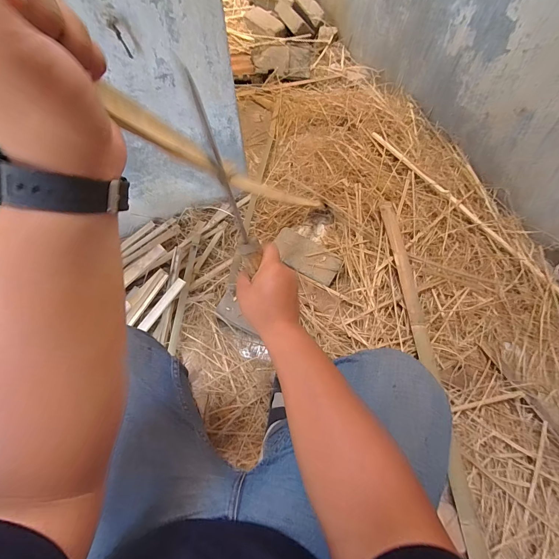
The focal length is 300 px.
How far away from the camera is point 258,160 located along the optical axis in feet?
3.49

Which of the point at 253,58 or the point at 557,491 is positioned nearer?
the point at 557,491

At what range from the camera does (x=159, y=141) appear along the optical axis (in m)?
0.27

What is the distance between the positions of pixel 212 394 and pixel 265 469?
1.230 ft

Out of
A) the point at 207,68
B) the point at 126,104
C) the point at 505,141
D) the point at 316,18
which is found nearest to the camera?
the point at 126,104

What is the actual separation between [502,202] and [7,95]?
1092 millimetres

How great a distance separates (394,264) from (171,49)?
2.234ft

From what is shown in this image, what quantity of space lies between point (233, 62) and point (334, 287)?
1.10 metres

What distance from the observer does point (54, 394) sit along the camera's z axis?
193mm

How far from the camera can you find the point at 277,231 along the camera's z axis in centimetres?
90.2

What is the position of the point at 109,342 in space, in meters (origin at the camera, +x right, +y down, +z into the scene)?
(-0.120, 0.044, 0.210)

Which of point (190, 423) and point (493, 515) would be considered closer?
point (190, 423)

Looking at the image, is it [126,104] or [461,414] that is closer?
[126,104]

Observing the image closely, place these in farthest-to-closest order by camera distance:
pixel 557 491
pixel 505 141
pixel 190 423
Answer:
1. pixel 505 141
2. pixel 557 491
3. pixel 190 423

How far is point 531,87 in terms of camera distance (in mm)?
706

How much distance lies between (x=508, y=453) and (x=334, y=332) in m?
0.46

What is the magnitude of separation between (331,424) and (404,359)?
0.15m

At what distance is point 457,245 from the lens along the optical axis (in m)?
0.85

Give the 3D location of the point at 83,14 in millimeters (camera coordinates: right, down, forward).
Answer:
(-299, -404, 447)

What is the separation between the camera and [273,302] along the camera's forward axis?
15.37 inches

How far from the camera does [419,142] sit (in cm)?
97.0

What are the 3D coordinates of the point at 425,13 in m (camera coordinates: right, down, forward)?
(0.438, -0.795, 0.875)

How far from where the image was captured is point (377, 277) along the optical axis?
2.630ft
